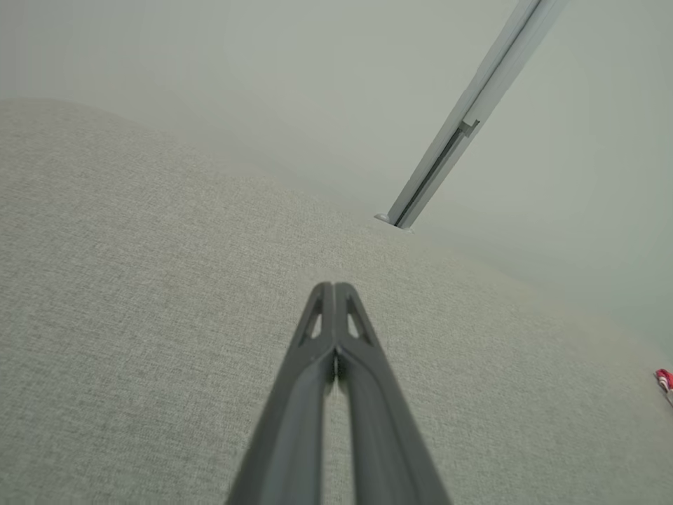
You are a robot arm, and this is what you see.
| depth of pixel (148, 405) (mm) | 172 |
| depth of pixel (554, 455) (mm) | 257 |
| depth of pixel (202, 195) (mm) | 332 |
